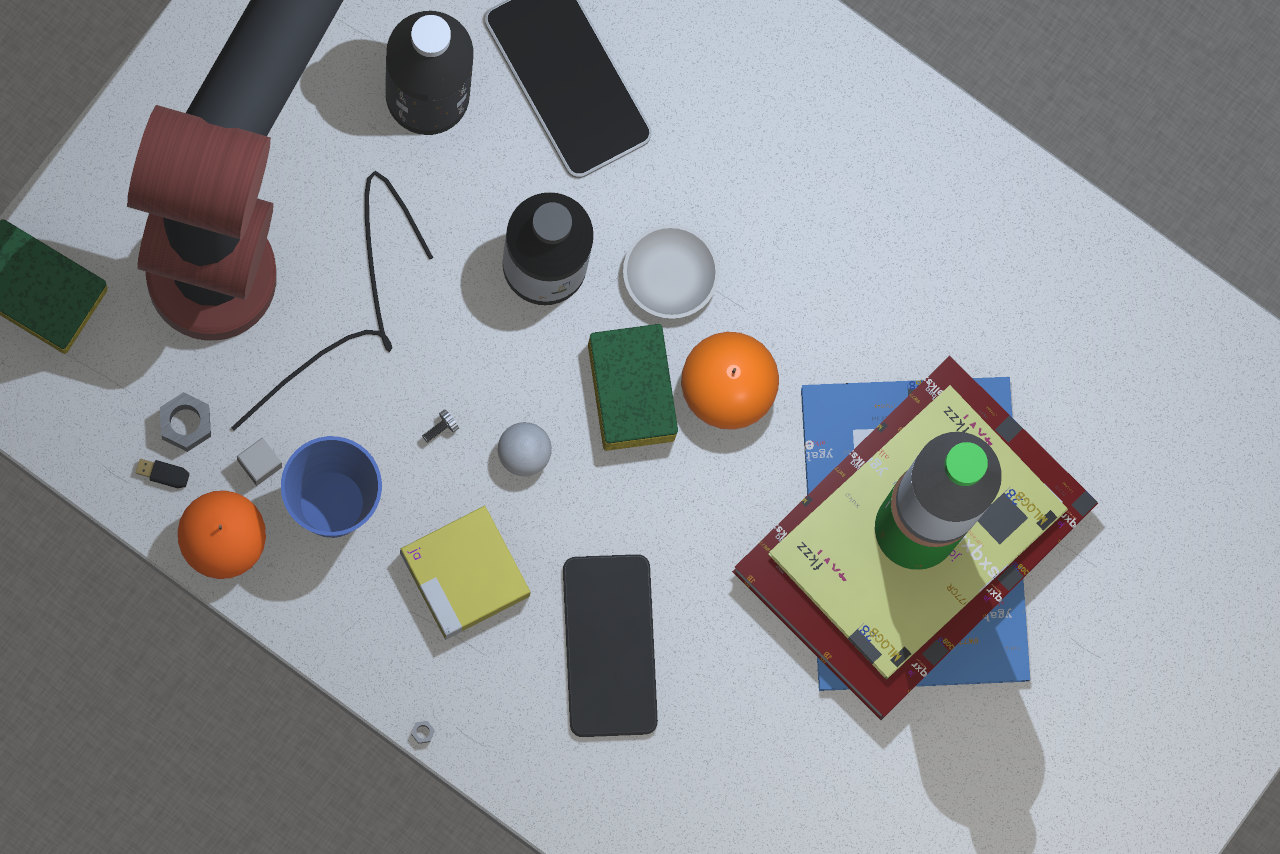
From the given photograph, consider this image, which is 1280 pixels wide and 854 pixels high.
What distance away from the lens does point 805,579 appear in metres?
3.59

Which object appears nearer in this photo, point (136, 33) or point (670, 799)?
point (670, 799)

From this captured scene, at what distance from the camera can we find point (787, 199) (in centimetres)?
369.2

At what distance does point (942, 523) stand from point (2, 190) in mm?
1513

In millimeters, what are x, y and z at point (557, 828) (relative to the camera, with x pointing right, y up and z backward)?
(-65, -314, -3589)

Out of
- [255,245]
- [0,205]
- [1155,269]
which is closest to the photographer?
[255,245]

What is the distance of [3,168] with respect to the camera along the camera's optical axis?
459.8cm

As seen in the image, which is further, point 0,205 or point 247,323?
point 0,205

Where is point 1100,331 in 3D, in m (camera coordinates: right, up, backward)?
(0.370, 0.077, -3.688)

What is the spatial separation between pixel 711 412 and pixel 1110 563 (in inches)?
13.56

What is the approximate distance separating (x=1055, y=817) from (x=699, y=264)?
1.715 feet

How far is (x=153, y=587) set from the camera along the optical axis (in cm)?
453.0

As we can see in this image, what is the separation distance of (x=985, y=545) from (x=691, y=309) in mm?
301

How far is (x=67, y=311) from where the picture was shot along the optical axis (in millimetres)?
3614

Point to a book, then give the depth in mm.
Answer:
[892,592], 3590 mm

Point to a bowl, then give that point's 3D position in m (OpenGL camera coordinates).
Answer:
(671, 271), at (0.025, 0.124, -3.671)

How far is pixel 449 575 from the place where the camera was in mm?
3592

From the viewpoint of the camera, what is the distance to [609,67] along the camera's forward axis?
12.122 ft

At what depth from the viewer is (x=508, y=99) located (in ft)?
12.12
